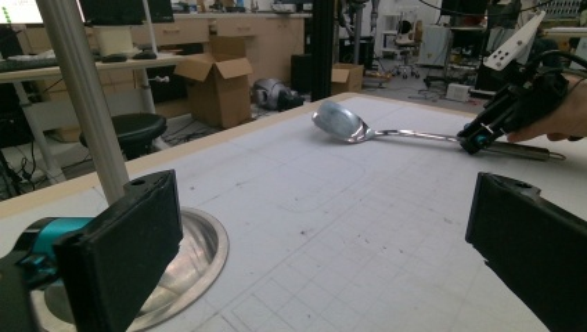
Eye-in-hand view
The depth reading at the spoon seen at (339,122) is 0.47 m.
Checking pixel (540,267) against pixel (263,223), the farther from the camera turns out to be pixel (263,223).
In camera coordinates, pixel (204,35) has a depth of 2.58 m.
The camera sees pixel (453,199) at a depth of 0.33 m.
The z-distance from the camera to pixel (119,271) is 0.06 m.
